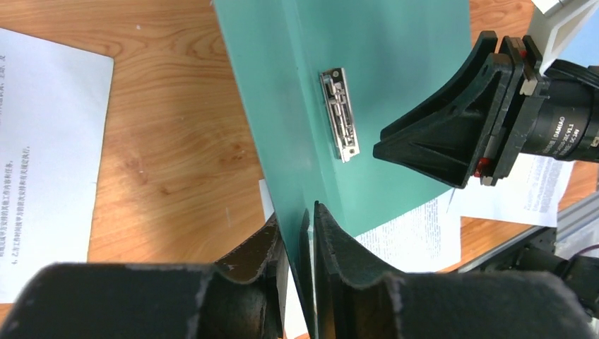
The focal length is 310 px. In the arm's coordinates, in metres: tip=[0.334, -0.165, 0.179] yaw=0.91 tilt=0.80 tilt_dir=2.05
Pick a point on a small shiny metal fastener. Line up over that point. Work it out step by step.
Small shiny metal fastener: pixel (333, 81)
Spot straight below the gripper: (234, 160)
Offset right in the picture ≈ 0.102 m
Offset up in the picture ≈ 0.081 m
Picture right, in the arm's axes = (cos(yaw), sin(yaw)) = (cos(0.91), sin(0.91)) = (0.614, 0.790)
Picture up, in the arm's axes = (-sin(yaw), cos(yaw)) = (-0.790, 0.614)
Move = offset right · picture right + offset up · picture up = 0.102 · (0.614, 0.790) + 0.081 · (-0.790, 0.614) = (-0.001, 0.130) m
Target = tip + move = (0.334, -0.165) + (-0.001, 0.130) = (0.333, -0.035) m
Length of the move = √((-0.001)² + 0.130²) = 0.130 m
Lined up before the move (within 0.02 m)? 0.130 ≥ 0.02, so no
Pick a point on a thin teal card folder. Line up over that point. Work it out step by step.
Thin teal card folder: pixel (395, 40)
Spot straight below the gripper: (234, 160)
Offset right in the picture ≈ 0.183 m
Offset up in the picture ≈ 0.131 m
Picture right, in the arm's axes = (cos(yaw), sin(yaw)) = (cos(0.91), sin(0.91)) = (0.614, 0.790)
Picture up, in the arm's axes = (-sin(yaw), cos(yaw)) = (-0.790, 0.614)
Move = offset right · picture right + offset up · picture up = 0.183 · (0.614, 0.790) + 0.131 · (-0.790, 0.614) = (0.009, 0.225) m
Target = tip + move = (0.334, -0.165) + (0.009, 0.225) = (0.343, 0.060) m
Length of the move = √(0.009² + 0.225²) = 0.225 m
Lined up before the move (within 0.02 m)? 0.225 ≥ 0.02, so no
